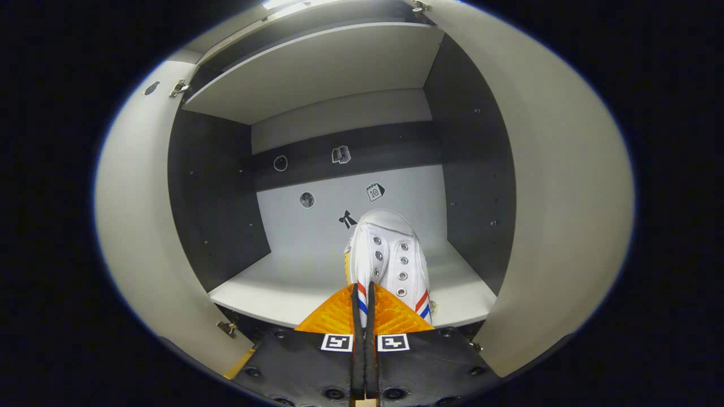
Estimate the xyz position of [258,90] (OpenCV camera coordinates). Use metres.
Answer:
(-0.211, -0.268, 0.239)

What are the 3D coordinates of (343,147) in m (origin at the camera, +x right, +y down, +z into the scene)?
(-0.045, -0.152, 0.380)

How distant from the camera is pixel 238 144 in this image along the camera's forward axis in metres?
0.361

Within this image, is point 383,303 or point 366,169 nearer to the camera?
point 383,303

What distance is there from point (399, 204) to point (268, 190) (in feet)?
1.076

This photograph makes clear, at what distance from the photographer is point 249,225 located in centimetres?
39.1

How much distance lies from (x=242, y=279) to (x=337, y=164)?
0.363 metres

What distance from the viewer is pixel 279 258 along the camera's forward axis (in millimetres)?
420

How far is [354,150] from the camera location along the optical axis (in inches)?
14.88

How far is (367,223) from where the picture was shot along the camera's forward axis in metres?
0.163

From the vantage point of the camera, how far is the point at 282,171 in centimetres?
40.6

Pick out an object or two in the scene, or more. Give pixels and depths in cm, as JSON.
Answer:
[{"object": "white shoe", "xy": [387, 257], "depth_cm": 15.1}]

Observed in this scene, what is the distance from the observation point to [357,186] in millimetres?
394

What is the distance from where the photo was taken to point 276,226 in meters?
0.438

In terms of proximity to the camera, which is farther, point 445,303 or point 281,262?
point 281,262

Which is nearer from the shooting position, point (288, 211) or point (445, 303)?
point (445, 303)

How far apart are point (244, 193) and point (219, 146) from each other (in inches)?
6.10

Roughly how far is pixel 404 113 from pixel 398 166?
0.474 ft
